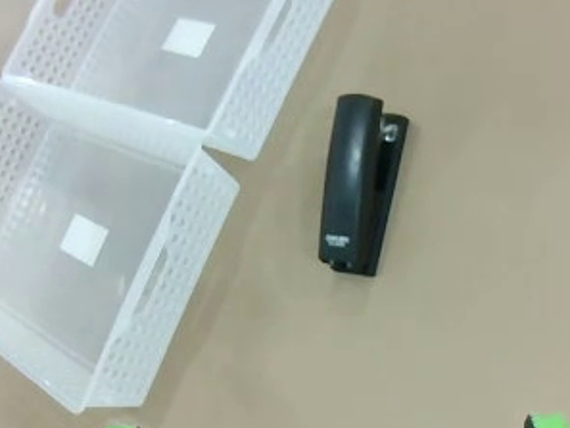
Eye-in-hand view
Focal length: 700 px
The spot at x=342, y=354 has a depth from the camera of 46 centimetres.
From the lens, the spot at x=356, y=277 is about 48 centimetres away.
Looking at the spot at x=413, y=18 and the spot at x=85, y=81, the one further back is the spot at x=85, y=81.
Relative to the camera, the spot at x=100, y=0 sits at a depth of 69 centimetres.
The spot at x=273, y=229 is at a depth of 52 centimetres.
